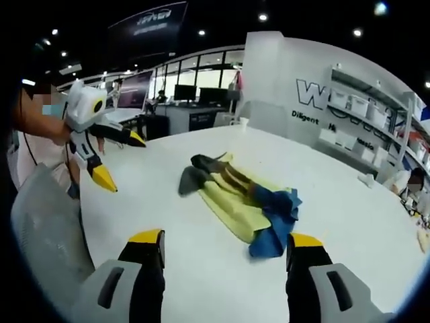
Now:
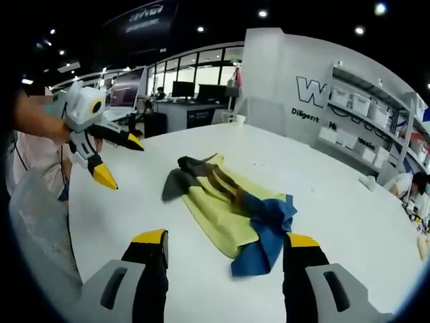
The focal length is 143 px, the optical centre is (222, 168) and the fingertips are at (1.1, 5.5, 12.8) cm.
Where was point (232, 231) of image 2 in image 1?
[247, 219]
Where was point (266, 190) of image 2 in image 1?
[275, 183]
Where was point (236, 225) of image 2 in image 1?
[250, 213]
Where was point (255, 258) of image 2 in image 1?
[269, 242]
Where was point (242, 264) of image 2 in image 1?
[258, 247]
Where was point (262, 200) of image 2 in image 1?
[273, 192]
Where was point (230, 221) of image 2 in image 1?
[245, 211]
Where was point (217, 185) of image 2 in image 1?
[230, 180]
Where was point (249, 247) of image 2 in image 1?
[263, 233]
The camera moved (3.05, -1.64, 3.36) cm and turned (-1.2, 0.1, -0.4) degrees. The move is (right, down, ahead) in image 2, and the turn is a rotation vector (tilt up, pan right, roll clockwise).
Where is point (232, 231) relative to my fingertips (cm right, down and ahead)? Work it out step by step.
Same point in image 1: (247, 219)
Lens distortion: too large to triangulate
Estimated depth ≈ 22.9 cm
Right of the camera ≈ 1.6 cm
Down from the camera ≈ 11.0 cm
From the fingertips = (right, down, depth) − fingertips = (1.6, 11.0, 22.9) − (1.1, 5.5, 12.8) = (0.5, 5.5, 10.1) cm
Between the fingers? no
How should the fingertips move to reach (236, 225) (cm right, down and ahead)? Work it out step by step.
Same point in image 1: (250, 213)
Lens distortion: small
With the camera's turn undone = (250, 213) rotated by (1.2, -0.1, 0.4) degrees = (249, 210)
Disparity in y = 210 − 225 = -15 px
Pixels from centre = 210 − 168 = 42 px
Depth = (focal length × move down − pixels from centre × move ahead) / disparity = (143 × (-1.64) − 42 × 3.36) / (-15) = (-234.52 − 141.12) / (-15) = -375.64 / (-15) = 25.0 cm
Right of the camera ≈ 2.5 cm
Down from the camera ≈ 10.6 cm
From the fingertips = (right, down, depth) − fingertips = (2.5, 10.6, 25.0) − (1.1, 5.5, 12.8) = (1.4, 5.1, 12.2) cm
Between the fingers? no
